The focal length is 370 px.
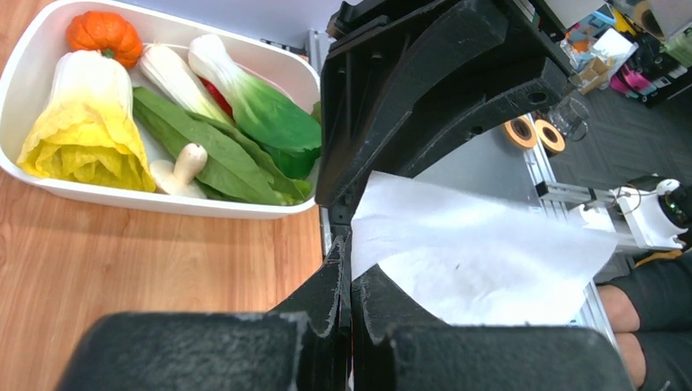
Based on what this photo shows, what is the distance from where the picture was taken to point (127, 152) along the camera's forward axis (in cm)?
38.8

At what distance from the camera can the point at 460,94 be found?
0.578 feet

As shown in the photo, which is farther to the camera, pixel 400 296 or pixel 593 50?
pixel 593 50

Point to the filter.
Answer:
(482, 257)

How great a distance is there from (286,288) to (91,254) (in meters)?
0.228

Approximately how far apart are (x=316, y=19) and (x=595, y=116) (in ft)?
10.109

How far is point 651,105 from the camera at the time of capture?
11.516 feet

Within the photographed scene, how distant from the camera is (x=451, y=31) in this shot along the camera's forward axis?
0.134m

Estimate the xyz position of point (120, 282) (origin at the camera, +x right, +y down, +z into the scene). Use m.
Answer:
(-0.254, 0.099, 0.421)

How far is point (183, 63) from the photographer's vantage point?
21.02 inches

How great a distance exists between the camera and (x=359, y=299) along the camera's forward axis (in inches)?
3.36

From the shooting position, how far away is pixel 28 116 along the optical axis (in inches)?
16.25

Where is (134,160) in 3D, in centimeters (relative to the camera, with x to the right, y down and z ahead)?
(-22.7, -3.7, 40.3)

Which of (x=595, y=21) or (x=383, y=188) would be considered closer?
(x=383, y=188)

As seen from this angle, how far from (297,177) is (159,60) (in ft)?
0.820

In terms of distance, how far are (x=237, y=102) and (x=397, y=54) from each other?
38.1cm

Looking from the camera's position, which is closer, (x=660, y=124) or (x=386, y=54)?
(x=386, y=54)

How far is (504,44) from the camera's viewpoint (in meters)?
0.151
